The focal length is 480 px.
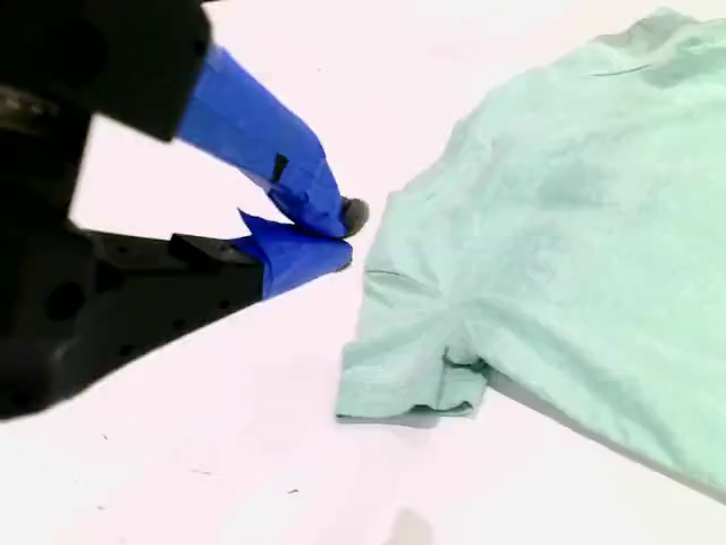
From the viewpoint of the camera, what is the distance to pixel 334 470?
0.647 ft

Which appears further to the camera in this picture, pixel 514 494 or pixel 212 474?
pixel 212 474

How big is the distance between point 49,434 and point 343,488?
0.665 feet

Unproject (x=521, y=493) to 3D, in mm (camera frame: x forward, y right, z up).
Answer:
(162, 43, -83)

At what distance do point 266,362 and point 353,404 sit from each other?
0.201 feet

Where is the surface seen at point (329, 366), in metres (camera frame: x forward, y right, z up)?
(0.226, -0.027, -0.053)

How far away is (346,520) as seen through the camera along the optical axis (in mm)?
185

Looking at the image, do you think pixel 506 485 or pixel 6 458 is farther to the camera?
pixel 6 458

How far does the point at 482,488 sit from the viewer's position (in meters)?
0.169

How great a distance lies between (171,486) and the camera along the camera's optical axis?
231 millimetres

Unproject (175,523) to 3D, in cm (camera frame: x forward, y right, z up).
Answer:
(21.9, -9.3, -12.5)

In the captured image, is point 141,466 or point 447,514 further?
point 141,466

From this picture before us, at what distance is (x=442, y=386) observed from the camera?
19.4 centimetres

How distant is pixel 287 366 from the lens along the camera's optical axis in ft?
0.780

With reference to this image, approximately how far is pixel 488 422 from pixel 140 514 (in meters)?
0.171

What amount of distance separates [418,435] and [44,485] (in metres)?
0.219

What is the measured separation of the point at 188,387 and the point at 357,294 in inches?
4.25

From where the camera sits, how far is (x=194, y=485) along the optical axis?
0.225 meters

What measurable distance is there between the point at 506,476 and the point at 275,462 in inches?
3.94

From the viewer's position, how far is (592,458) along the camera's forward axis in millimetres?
159

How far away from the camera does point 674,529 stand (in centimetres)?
14.1
